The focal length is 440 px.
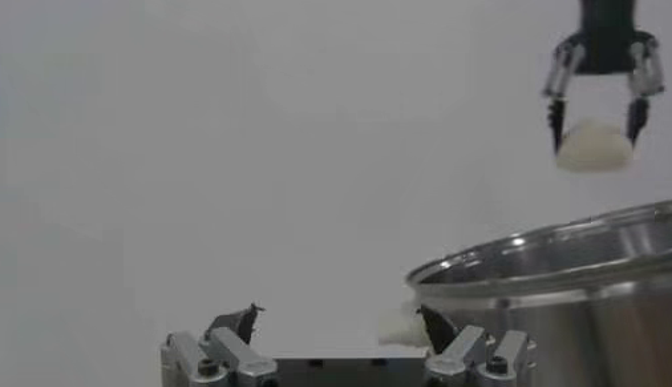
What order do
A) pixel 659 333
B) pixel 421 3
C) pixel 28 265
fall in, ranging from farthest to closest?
pixel 421 3
pixel 28 265
pixel 659 333

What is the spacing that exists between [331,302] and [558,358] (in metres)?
0.439

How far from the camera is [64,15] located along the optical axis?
0.593m

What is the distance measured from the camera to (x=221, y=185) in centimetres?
62.5

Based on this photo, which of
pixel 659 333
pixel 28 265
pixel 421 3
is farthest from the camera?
pixel 421 3

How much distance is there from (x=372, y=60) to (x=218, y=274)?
399 mm

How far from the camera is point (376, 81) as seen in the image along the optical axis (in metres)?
0.694

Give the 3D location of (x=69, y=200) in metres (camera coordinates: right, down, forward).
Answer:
(-0.365, 0.009, 0.579)

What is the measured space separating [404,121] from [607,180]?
39.1cm

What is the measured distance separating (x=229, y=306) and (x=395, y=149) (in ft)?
1.131

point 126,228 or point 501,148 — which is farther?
point 501,148

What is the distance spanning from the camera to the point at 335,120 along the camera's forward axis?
67.3 centimetres

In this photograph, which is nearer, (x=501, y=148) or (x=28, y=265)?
(x=28, y=265)

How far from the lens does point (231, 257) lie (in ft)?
2.037

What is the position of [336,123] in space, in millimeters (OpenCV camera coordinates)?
(0, -106, 673)

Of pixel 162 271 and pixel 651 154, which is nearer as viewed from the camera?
pixel 162 271

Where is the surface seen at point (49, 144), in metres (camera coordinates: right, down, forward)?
(-0.390, -0.067, 0.579)

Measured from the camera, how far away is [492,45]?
75.0cm

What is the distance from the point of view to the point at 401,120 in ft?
2.296

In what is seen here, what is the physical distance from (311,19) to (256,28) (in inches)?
3.31

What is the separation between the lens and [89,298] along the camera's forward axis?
1.886 ft

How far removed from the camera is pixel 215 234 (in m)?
0.618

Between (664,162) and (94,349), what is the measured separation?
99.8 cm
